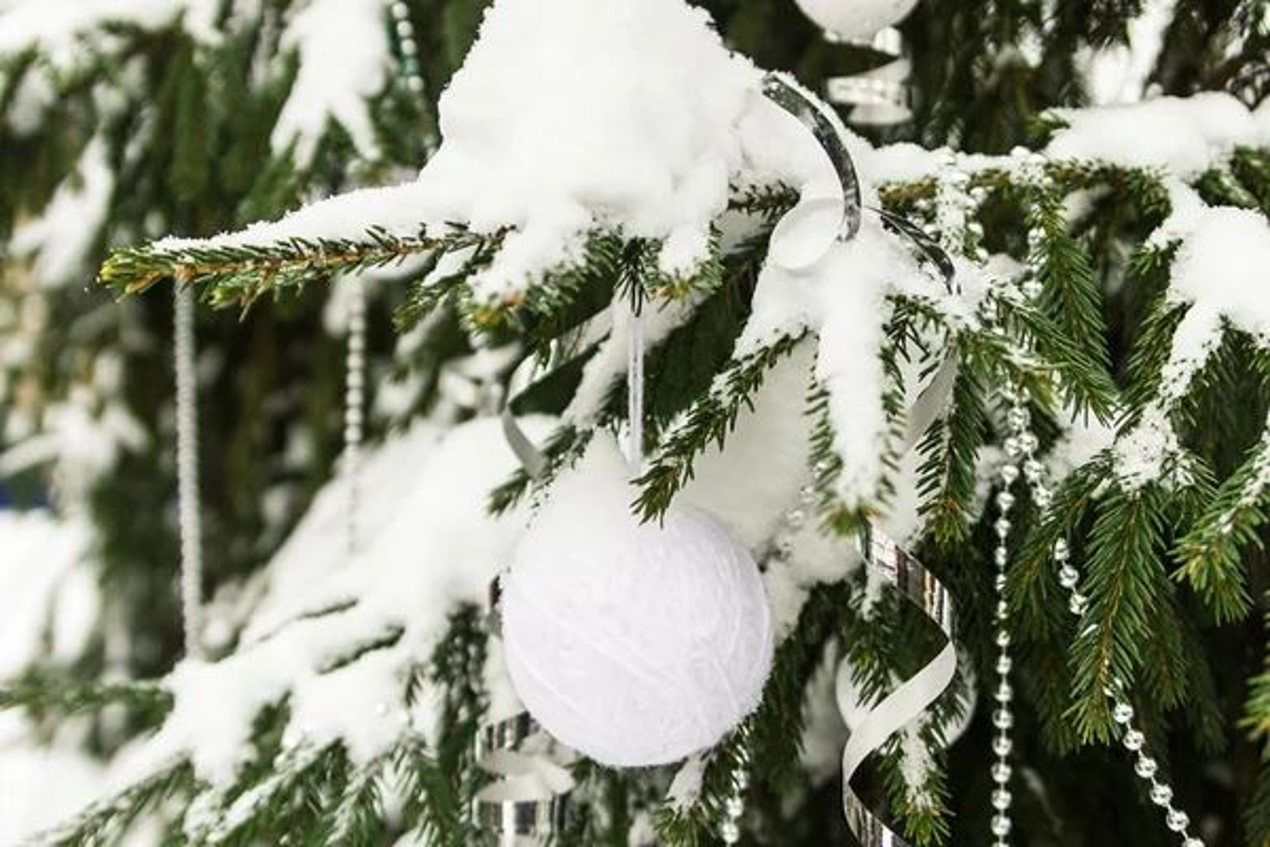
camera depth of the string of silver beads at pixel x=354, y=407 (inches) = 29
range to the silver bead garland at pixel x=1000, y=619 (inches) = 20
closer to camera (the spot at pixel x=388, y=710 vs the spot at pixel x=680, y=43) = spot at pixel x=680, y=43
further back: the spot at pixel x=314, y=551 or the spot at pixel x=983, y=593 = spot at pixel x=314, y=551
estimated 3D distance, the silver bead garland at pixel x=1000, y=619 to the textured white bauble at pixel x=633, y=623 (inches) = 5
